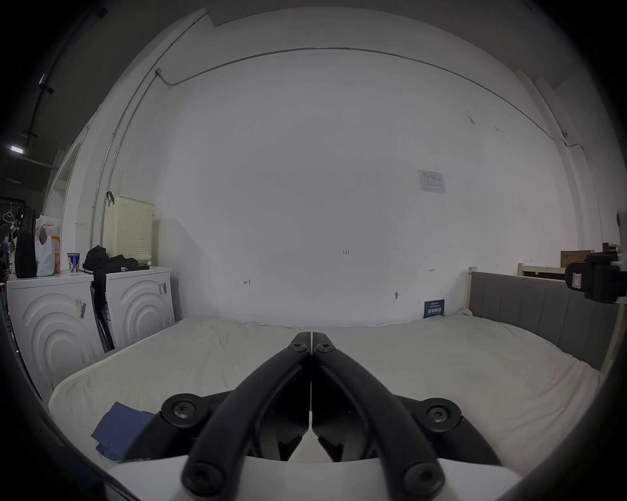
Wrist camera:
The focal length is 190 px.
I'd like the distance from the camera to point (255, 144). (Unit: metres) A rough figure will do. approx. 1.19 m
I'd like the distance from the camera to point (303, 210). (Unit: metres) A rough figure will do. approx. 1.17 m
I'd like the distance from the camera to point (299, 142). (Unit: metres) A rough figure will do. approx. 1.18 m
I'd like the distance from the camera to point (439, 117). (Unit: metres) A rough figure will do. approx. 1.13 m
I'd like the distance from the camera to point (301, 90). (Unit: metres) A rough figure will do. approx. 1.18 m
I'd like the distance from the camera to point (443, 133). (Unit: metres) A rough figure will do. approx. 1.13 m
